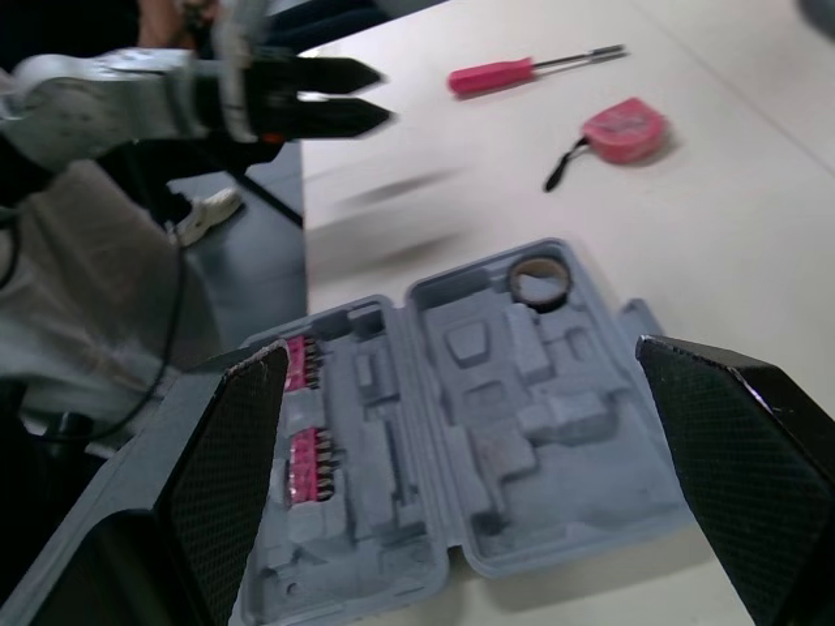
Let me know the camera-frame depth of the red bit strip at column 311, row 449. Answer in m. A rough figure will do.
0.31 meters.
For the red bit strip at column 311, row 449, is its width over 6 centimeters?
No.
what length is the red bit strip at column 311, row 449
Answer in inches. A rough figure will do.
2 inches.
